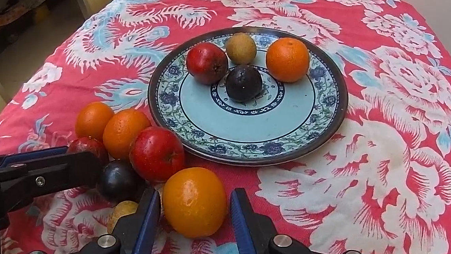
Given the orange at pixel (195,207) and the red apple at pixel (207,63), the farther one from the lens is the red apple.
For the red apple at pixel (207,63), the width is 0.033 meters.
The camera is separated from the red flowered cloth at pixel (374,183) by 0.119 meters.
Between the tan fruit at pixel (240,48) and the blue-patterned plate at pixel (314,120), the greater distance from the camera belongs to the tan fruit.
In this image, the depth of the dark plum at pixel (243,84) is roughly 0.162 meters.
